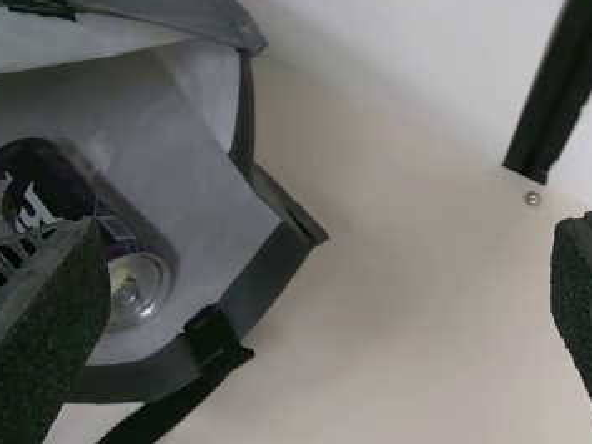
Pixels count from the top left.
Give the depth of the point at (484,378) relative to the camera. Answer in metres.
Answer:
Approximately 0.429 metres.
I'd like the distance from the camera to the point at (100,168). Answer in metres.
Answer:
I'd estimate 0.472 metres.
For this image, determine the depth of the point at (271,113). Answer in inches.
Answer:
Maybe 22.1 inches.
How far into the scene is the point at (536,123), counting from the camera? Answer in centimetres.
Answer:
The depth is 48.1 centimetres.
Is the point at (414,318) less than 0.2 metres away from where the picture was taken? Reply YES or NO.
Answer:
NO
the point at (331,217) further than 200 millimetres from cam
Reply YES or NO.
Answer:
YES
